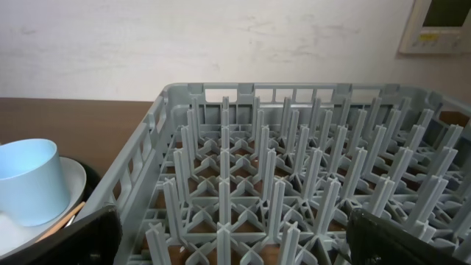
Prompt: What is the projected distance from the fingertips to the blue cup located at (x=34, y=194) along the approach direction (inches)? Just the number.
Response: 5.2

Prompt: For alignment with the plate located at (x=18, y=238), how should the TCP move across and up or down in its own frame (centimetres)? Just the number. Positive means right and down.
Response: (-24.5, 15.1)

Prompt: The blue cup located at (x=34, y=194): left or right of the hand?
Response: left

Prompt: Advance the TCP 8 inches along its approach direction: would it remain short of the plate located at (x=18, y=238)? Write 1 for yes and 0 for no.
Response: 0

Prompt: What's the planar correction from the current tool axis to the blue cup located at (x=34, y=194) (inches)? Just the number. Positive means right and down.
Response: (-8.5, 3.8)

